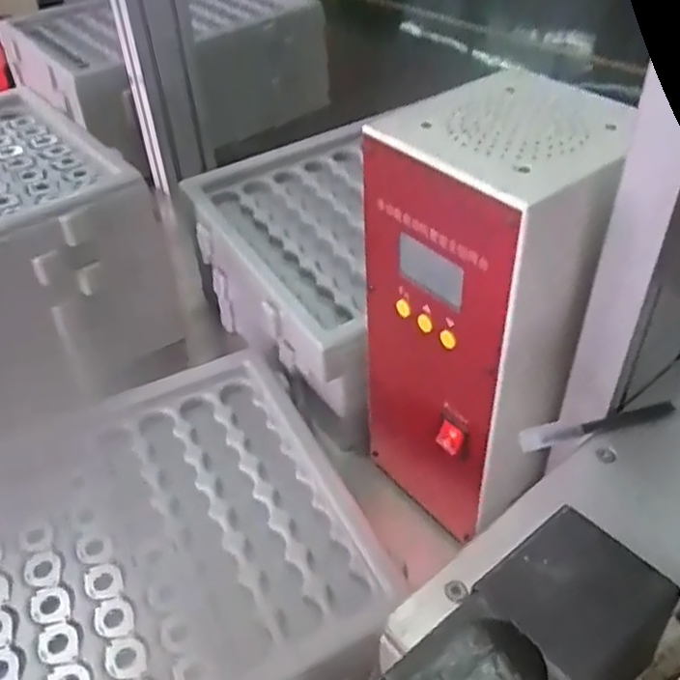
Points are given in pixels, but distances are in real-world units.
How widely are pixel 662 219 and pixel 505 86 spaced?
16.2 cm

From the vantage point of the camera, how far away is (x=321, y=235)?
66.4cm

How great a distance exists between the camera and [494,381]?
404 millimetres

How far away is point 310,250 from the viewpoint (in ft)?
2.115

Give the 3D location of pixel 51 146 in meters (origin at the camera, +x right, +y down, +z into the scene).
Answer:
(-0.294, -0.197, 0.704)

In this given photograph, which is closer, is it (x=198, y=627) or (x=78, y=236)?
(x=198, y=627)

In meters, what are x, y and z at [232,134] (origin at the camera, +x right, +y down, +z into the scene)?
(-0.187, -0.357, 1.201)

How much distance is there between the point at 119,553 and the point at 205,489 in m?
0.078

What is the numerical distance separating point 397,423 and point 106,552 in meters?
0.231

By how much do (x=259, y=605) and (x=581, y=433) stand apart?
23.7cm

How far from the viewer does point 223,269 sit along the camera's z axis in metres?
0.676

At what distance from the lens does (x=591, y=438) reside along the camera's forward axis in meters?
0.407

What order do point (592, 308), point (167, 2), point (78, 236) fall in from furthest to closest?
1. point (167, 2)
2. point (78, 236)
3. point (592, 308)

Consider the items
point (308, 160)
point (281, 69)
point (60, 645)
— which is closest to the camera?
point (60, 645)

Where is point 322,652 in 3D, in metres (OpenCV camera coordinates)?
(-0.011, 0.189, 0.419)

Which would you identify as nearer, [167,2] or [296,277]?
[296,277]

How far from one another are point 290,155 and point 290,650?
0.508 m

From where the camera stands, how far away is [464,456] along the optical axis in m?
0.467

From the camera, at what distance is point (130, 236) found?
0.634m

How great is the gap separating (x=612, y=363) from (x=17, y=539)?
415 mm

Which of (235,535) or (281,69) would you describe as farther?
(281,69)

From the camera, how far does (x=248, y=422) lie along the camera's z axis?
0.584 m

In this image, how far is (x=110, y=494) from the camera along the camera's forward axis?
1.755 feet
